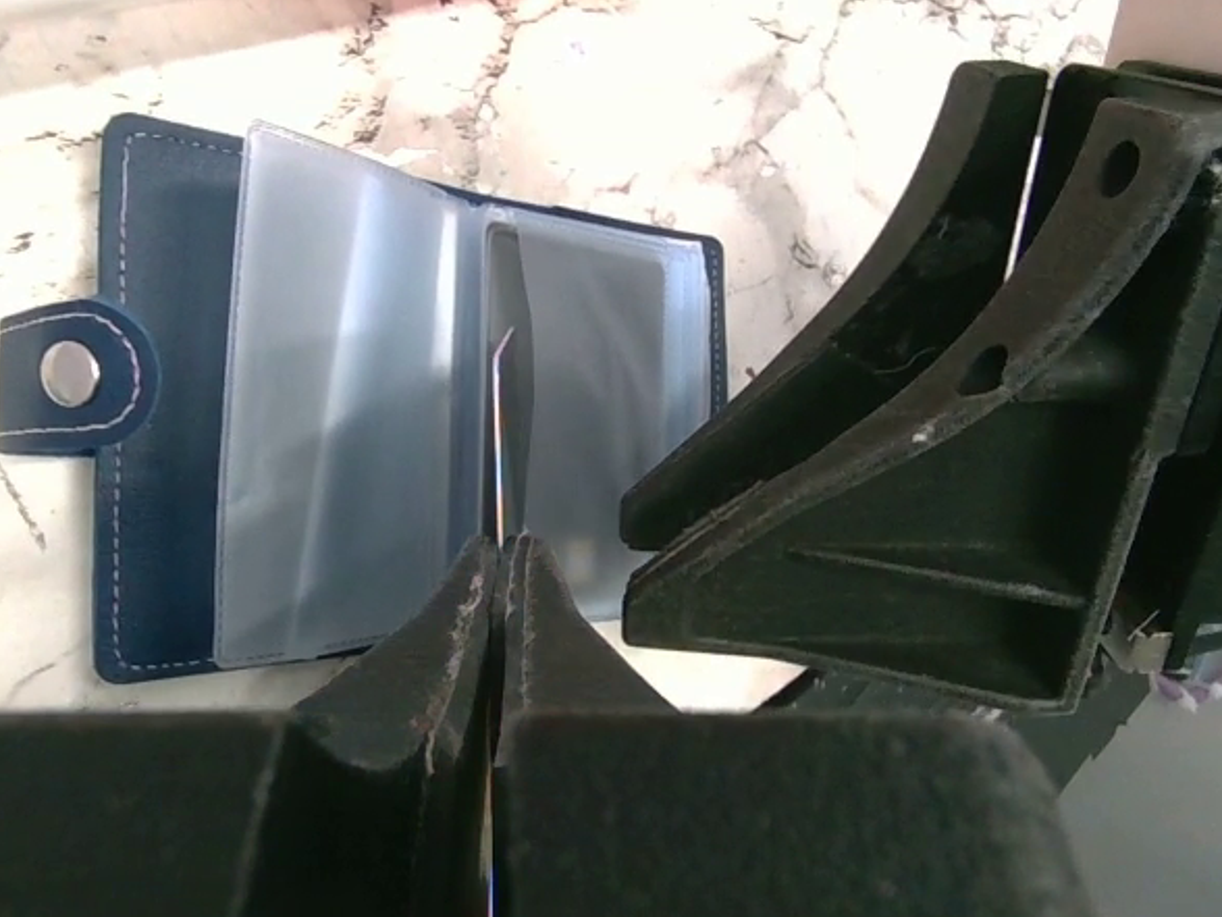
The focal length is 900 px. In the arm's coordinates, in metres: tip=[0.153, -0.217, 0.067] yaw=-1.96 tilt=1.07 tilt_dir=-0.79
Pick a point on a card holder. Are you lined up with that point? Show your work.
Card holder: pixel (283, 333)
Spot straight below the gripper: (387, 547)
Gap right in the picture ≈ -0.025 m
Gap up in the picture ≈ 0.040 m
Picture right, in the arm's axes = (cos(yaw), sin(yaw)) = (cos(-1.96), sin(-1.96)) = (-0.379, -0.925)
Picture up, in the arm's axes = (-sin(yaw), cos(yaw)) = (0.925, -0.379)
Move = gap right × picture right + gap up × picture up = -0.025 × (-0.379, -0.925) + 0.040 × (0.925, -0.379) = (0.046, 0.008) m
New position = tip + move = (0.153, -0.217) + (0.046, 0.008) = (0.199, -0.209) m
Distance to move = √(0.046² + 0.008²) = 0.047 m
Lined up (within 0.02 m)? 0.047 ≥ 0.02, so no
